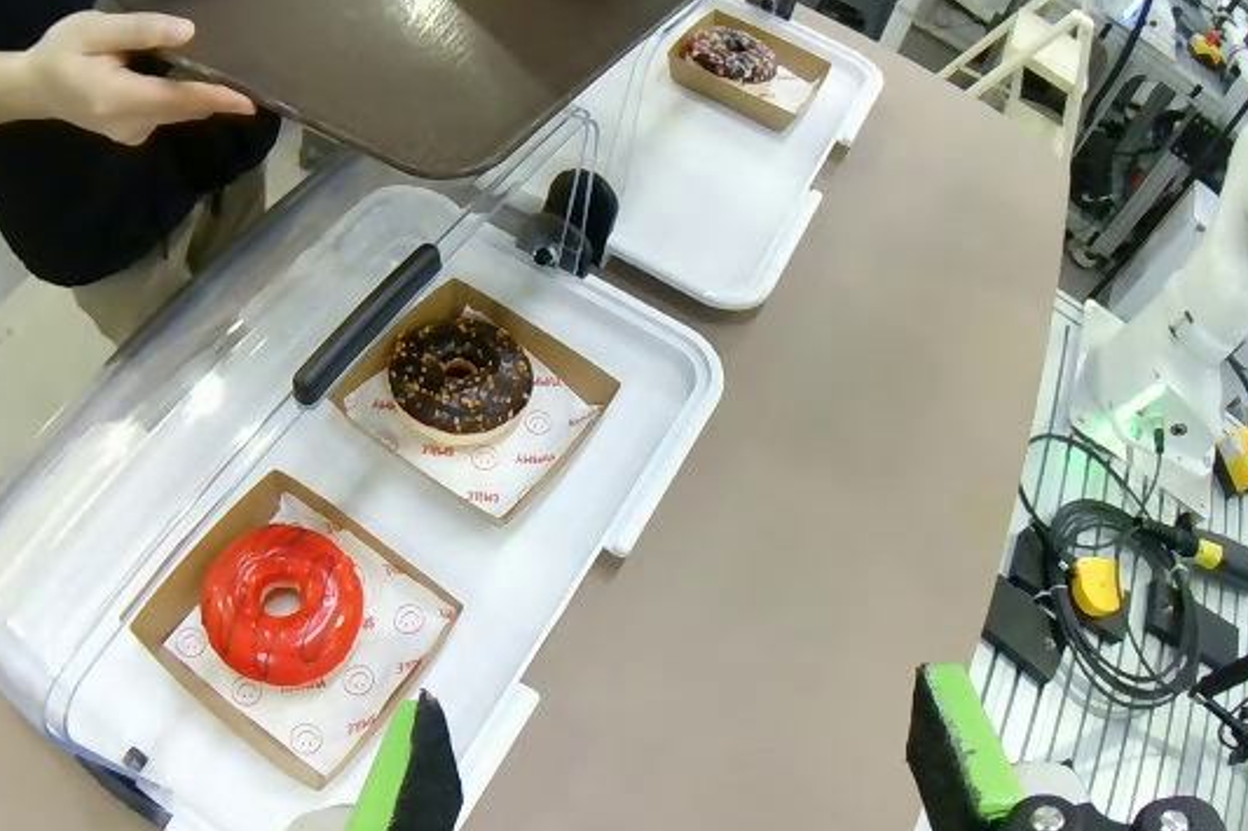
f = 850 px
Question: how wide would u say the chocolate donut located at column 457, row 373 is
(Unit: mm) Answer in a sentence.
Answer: Measured across, the chocolate donut located at column 457, row 373 comes to 90 mm.

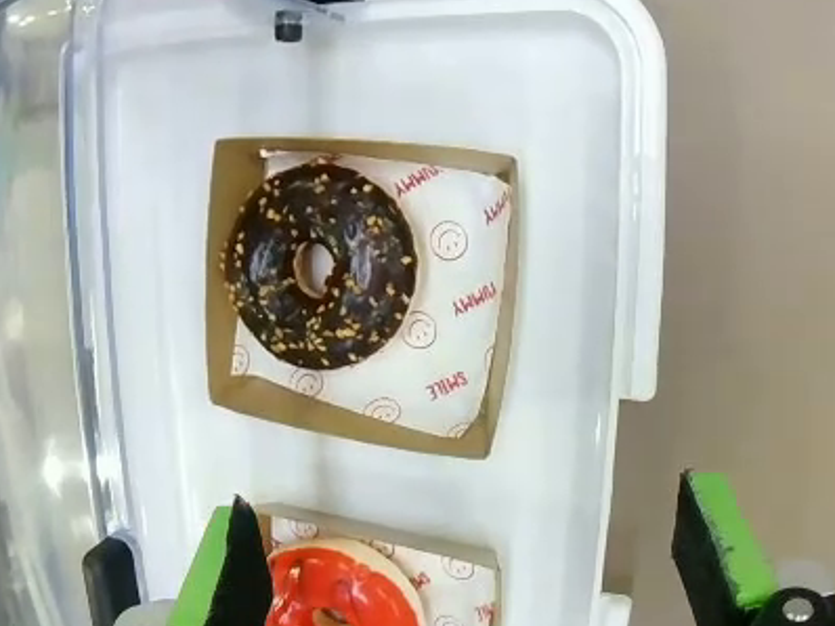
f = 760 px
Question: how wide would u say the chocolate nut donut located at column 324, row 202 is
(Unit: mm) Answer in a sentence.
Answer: Measured across, the chocolate nut donut located at column 324, row 202 comes to 92 mm.

